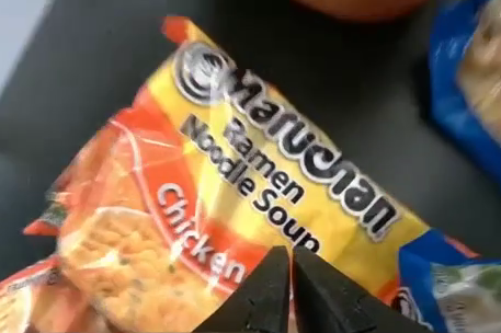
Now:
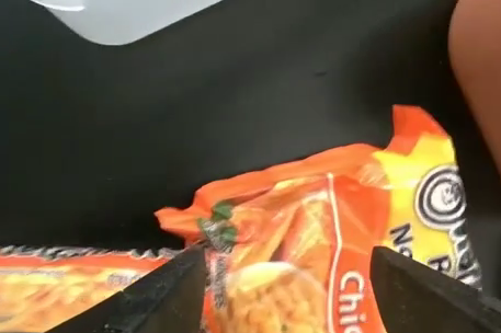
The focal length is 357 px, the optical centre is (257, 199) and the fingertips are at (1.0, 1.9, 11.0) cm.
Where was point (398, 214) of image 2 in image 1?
[174, 112]
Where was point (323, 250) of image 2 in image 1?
[126, 180]
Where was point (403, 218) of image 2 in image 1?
[182, 112]
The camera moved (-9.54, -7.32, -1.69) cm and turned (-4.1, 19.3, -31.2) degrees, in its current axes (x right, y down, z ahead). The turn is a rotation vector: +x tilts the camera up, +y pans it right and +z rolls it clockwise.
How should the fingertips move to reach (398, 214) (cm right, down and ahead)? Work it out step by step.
In image 1: (174, 112)
Lens distortion: small
Without the rotation = (174, 112) rotated by (4.1, -19.3, 31.2) degrees = (111, 3)
Shift in x = 111 - 398 = -287 px
Pixels from centre = 111 - 257 = -146 px
Depth = (focal length · move right - pixels from centre · move ahead) / shift = (357 · (-9.54) - (-146) · (-1.69)) / (-287) = (-3405.78 - 246.74) / (-287) = -3652.52 / (-287) = 12.7 cm
Right of the camera = (x - centre x) · depth / focal length = (398 - 257) · 12.7 / 357 = 5.0 cm
Down from the camera = (y - centre y) · depth / focal length = (214 - 199) · 12.7 / 357 = 0.5 cm
From the fingertips = (right, down, depth) - fingertips = (5.0, 0.5, 12.7) - (1.0, 1.9, 11.0) = (4.0, -1.4, 1.7) cm
Would closing now pinch that exact spot? no
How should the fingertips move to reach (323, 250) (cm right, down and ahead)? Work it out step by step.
In image 1: (126, 180)
Lens distortion: small
Without the rotation = (126, 180) rotated by (4.1, -19.3, 31.2) degrees = (13, 33)
Shift in x = 13 - 323 = -310 px
Pixels from centre = 13 - 257 = -244 px
Depth = (focal length · move right - pixels from centre · move ahead) / shift = (357 · (-9.54) - (-244) · (-1.69)) / (-310) = (-3405.78 - 412.36) / (-310) = -3818.14 / (-310) = 12.3 cm
Right of the camera = (x - centre x) · depth / focal length = (323 - 257) · 12.3 / 357 = 2.3 cm
Down from the camera = (y - centre y) · depth / focal length = (250 - 199) · 12.3 / 357 = 1.8 cm
From the fingertips = (right, down, depth) - fingertips = (2.3, 1.8, 12.3) - (1.0, 1.9, 11.0) = (1.3, -0.1, 1.3) cm
Would closing now pinch that exact spot? maybe
